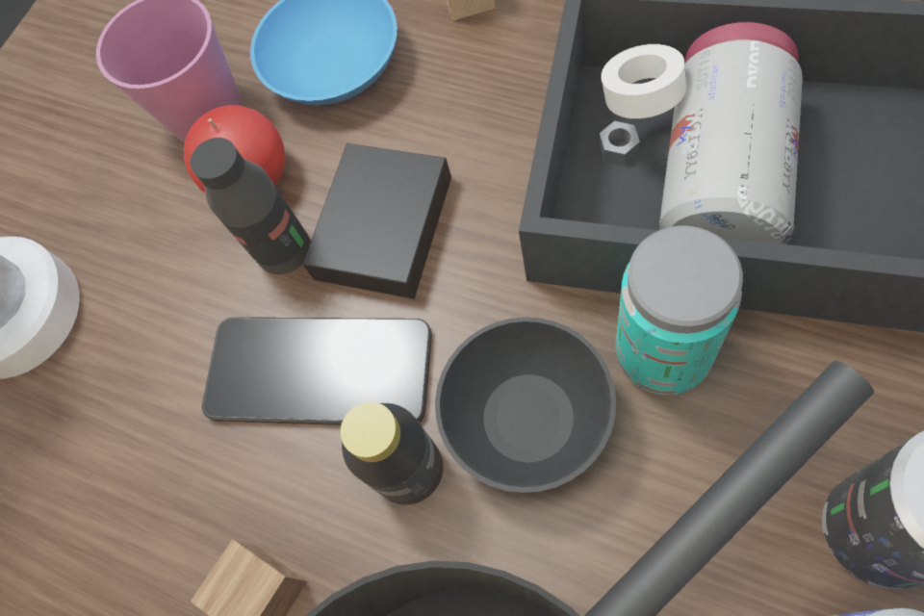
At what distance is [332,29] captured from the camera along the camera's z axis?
664mm

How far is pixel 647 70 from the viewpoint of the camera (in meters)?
0.54

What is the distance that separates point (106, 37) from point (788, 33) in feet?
1.62

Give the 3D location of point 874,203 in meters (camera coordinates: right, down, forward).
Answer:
(0.283, -0.072, 0.535)

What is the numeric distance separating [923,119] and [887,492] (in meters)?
0.32

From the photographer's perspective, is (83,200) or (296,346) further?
(83,200)

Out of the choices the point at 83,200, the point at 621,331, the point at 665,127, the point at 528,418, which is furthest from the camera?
the point at 83,200

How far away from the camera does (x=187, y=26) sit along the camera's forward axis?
0.61m

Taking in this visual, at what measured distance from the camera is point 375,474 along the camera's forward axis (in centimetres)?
43.3

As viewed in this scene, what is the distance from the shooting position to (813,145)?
55.9 cm

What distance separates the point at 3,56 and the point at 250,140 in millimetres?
329

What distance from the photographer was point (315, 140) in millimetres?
628

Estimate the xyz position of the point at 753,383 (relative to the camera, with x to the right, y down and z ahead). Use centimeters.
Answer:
(18.7, 4.9, 50.3)

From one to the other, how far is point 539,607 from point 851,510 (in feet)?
0.60

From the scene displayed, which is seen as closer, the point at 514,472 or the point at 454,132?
the point at 514,472

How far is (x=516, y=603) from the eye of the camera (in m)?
0.47

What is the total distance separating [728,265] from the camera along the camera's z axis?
16.00 inches
